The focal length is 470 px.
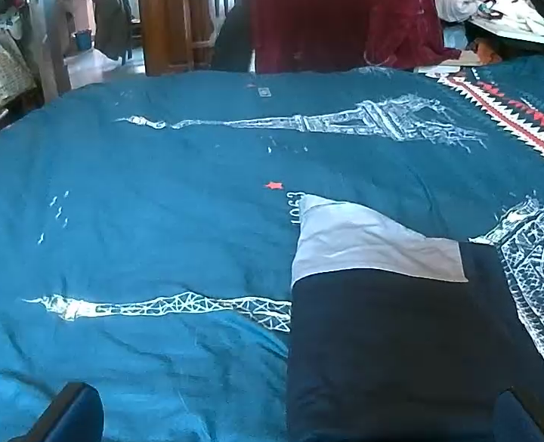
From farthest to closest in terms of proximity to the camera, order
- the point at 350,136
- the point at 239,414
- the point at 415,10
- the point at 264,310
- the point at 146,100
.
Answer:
the point at 415,10, the point at 146,100, the point at 350,136, the point at 264,310, the point at 239,414

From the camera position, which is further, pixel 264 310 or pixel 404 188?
pixel 404 188

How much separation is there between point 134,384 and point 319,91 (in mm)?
967

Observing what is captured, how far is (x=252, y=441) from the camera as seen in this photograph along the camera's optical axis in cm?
36.3

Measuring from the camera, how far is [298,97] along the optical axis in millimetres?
1165

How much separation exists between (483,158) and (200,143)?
0.538 metres

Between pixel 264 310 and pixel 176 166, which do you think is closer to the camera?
pixel 264 310

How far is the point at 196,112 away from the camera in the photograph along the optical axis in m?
1.068

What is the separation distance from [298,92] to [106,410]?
991mm

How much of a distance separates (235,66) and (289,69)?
22.3cm

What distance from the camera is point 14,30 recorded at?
1969 mm

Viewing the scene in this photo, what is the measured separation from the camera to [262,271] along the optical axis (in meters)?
0.565

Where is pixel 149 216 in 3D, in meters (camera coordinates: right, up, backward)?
(-0.180, 0.008, -0.672)

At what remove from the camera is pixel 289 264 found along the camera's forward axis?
57.7cm

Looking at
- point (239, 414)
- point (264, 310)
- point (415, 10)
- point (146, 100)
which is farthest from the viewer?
point (415, 10)

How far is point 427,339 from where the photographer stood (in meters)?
0.424

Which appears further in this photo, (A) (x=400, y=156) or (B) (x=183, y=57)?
(B) (x=183, y=57)

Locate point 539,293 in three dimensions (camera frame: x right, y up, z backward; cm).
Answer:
(32.6, -8.4, -49.9)

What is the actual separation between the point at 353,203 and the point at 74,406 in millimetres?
553

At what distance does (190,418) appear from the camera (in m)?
0.380

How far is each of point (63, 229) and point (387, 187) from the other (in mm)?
504

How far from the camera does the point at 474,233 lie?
1.974 feet

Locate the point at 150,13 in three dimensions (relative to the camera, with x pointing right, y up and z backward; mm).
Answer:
(-580, 982, -2005)
